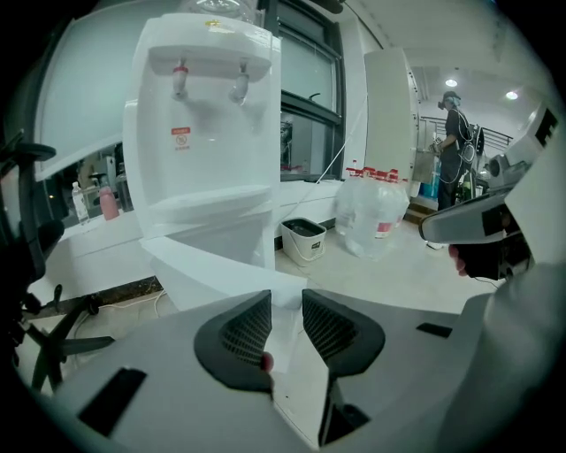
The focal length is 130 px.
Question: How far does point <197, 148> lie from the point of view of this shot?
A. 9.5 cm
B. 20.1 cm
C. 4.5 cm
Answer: B

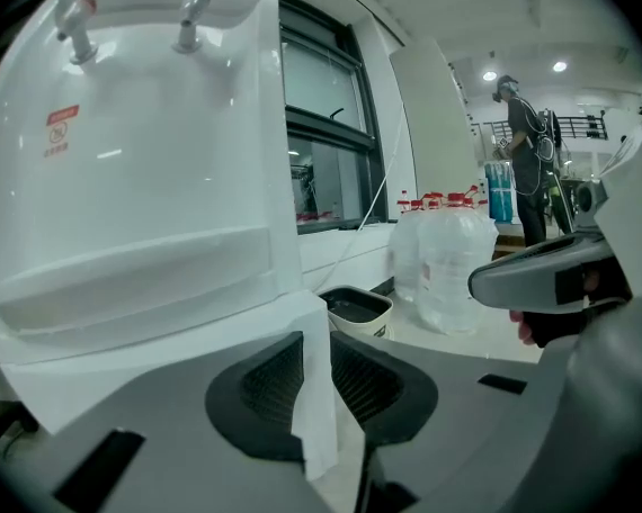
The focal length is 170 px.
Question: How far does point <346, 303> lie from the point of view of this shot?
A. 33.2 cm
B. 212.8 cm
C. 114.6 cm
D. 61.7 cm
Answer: D

